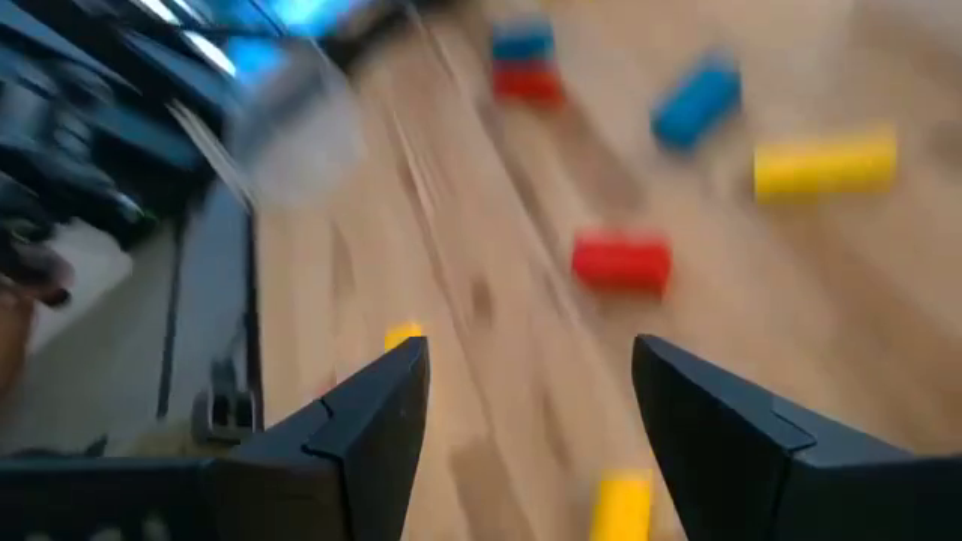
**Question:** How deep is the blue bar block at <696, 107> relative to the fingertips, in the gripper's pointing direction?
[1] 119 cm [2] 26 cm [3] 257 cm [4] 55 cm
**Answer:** 2

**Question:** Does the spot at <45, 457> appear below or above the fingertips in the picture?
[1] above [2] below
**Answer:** 2

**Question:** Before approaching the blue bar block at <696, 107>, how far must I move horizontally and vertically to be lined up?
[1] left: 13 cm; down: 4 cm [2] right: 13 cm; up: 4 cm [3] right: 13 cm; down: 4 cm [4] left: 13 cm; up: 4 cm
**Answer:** 2

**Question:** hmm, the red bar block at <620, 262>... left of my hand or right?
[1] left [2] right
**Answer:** 2

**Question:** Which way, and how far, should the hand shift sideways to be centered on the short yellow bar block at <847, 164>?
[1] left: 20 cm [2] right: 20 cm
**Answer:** 2

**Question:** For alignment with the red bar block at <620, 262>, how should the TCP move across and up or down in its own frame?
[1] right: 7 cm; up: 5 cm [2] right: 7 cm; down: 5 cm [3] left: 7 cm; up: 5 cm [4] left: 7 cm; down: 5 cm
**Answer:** 2

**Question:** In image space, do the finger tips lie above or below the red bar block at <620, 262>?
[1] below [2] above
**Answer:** 1

